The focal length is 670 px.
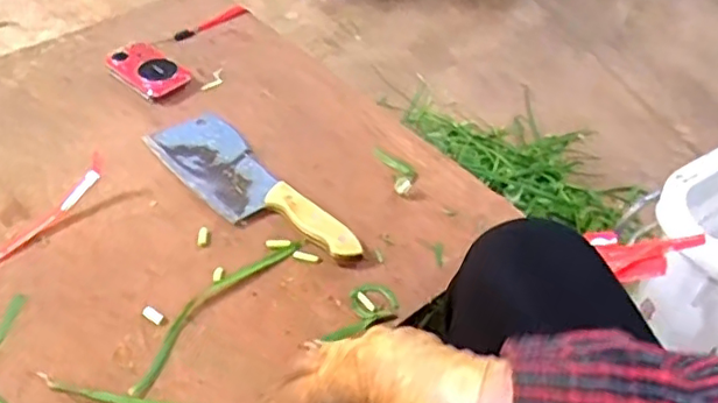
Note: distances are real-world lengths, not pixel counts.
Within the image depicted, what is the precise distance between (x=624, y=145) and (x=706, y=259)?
74.2 cm

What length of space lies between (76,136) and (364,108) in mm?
324

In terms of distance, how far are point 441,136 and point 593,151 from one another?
0.993ft

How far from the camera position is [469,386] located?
1.087 feet

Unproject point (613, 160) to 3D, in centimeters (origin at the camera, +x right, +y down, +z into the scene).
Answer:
(48.1, -7.8, 127.3)

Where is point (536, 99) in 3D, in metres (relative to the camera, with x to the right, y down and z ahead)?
(0.355, -0.204, 1.345)

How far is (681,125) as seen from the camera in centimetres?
135.1

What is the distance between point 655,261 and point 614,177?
0.68m

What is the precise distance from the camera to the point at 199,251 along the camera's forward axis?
25.34 inches

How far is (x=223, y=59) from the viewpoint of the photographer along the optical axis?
0.84 m

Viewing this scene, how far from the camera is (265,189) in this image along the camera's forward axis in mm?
685

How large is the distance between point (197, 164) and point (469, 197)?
286 mm

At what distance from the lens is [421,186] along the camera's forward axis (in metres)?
0.70

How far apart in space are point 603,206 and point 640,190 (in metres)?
0.10

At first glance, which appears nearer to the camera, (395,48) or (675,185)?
(675,185)

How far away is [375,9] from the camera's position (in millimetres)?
1576

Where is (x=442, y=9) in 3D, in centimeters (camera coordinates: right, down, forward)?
(19.5, -44.8, 157.4)

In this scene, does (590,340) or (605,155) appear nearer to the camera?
(590,340)

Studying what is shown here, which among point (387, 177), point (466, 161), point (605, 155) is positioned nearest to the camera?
point (387, 177)

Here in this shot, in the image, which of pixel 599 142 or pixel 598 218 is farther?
pixel 599 142

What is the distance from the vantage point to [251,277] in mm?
618

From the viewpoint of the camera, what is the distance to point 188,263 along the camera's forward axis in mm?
636

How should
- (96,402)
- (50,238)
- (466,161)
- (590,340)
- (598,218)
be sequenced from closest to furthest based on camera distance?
(590,340), (96,402), (50,238), (466,161), (598,218)
